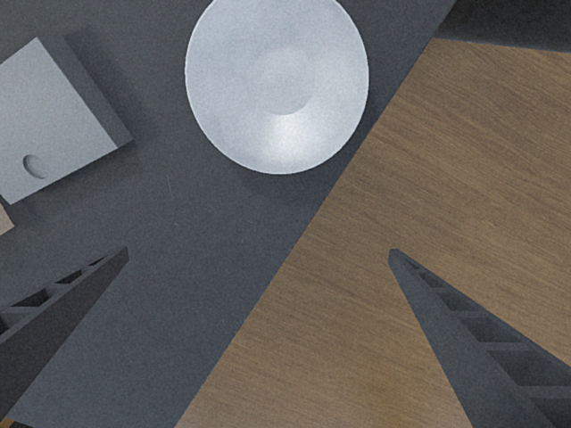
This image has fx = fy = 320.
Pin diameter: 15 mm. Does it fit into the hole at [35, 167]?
Yes
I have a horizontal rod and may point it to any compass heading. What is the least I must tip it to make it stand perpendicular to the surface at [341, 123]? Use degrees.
Approx. 41 deg
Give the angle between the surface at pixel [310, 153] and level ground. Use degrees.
Approx. 51 deg
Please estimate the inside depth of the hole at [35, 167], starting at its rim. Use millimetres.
Approx. 5 mm
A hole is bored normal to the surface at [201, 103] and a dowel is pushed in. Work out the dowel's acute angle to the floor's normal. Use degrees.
Approx. 54 deg
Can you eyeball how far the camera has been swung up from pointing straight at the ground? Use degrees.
Approx. 31 deg
